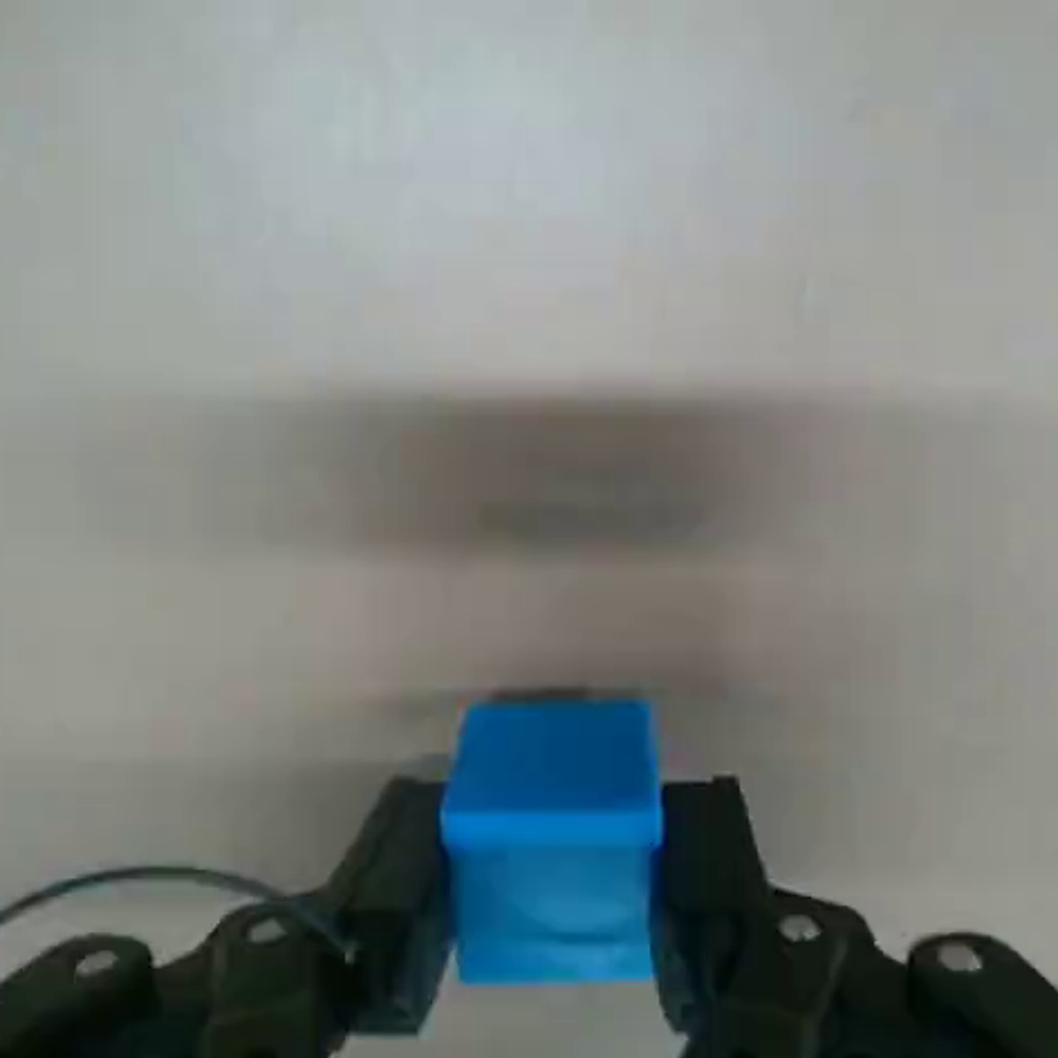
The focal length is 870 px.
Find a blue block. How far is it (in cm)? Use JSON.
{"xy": [552, 817], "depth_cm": 12.5}
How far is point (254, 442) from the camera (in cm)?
15.9
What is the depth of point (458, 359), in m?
0.158
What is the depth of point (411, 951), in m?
0.109
